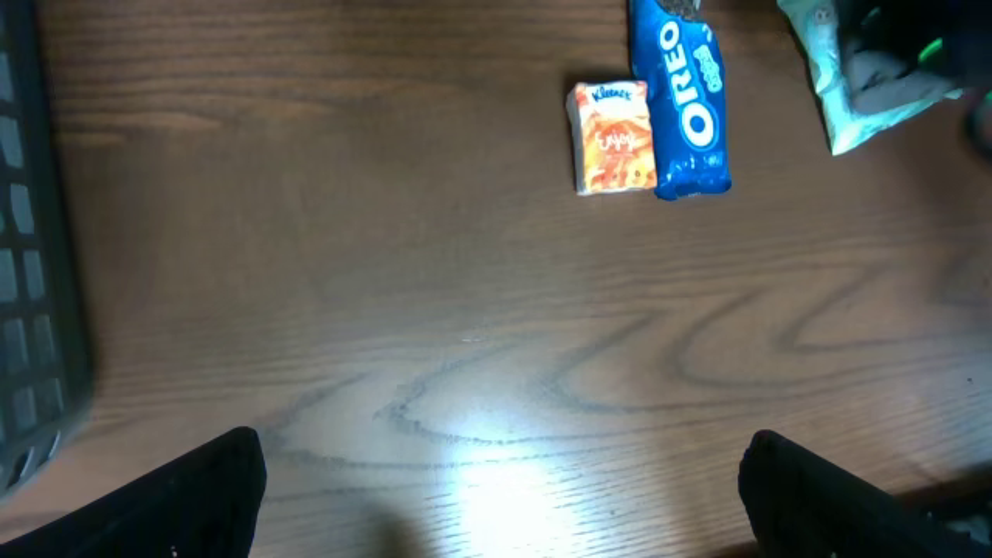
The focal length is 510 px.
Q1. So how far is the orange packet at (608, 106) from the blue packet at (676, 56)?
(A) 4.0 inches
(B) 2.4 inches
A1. B

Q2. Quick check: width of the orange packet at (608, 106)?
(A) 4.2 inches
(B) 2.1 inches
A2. B

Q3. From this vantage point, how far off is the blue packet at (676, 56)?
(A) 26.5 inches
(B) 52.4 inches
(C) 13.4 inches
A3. C

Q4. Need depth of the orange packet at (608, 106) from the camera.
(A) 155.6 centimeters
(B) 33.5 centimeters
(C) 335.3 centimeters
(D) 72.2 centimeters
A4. B

